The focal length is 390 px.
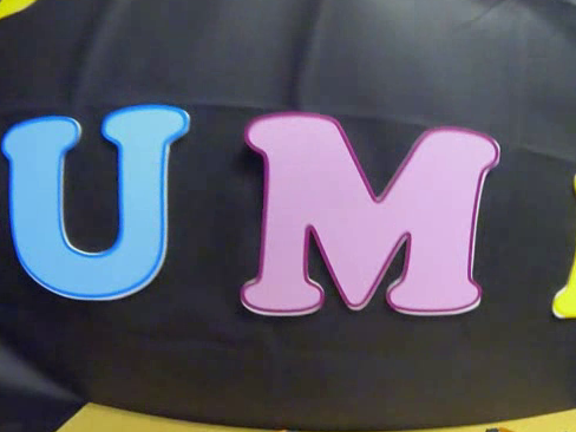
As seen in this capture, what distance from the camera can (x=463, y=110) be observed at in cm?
50.7

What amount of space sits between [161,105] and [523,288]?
2.118ft

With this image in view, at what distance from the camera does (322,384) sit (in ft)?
1.883

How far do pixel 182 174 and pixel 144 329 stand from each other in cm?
26.9

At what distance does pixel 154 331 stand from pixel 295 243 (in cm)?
27.3

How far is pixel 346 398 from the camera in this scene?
57.9 cm

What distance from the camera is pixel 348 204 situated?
510 millimetres

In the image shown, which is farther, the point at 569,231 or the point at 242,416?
the point at 242,416

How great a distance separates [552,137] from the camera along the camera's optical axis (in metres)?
0.505

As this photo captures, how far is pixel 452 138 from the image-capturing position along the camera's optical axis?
19.78 inches

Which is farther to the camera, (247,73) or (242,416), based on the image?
(242,416)

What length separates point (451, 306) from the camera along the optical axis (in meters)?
0.519

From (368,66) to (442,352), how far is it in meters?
0.520

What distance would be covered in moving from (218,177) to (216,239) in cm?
9.3

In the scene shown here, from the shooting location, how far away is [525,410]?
56.5cm

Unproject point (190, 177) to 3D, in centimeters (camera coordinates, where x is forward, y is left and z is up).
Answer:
(51.7, 13.7, 6.1)

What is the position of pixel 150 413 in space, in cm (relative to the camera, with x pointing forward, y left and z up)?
(66.2, 32.1, -43.3)

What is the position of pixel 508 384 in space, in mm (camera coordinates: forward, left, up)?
(558, -393, -355)

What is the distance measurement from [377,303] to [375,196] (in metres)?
0.177

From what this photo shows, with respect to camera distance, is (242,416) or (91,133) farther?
(242,416)

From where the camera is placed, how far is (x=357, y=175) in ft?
1.668
